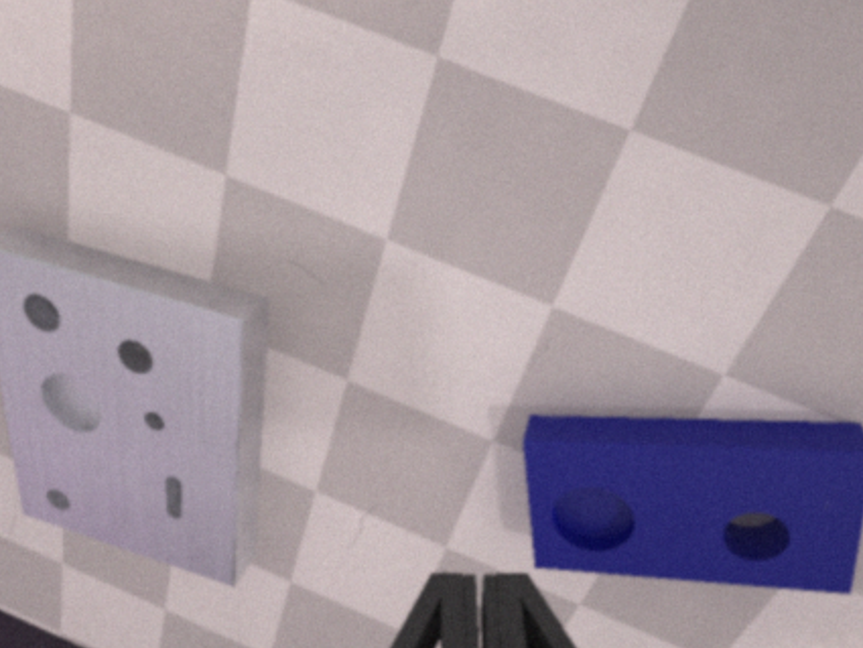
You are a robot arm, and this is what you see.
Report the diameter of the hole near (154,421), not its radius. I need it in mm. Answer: 6 millimetres
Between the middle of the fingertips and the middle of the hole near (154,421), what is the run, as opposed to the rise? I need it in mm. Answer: 101 millimetres
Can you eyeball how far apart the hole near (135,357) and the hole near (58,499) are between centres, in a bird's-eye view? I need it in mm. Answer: 67 millimetres
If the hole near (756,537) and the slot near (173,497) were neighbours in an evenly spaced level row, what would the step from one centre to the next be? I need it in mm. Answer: 152 millimetres
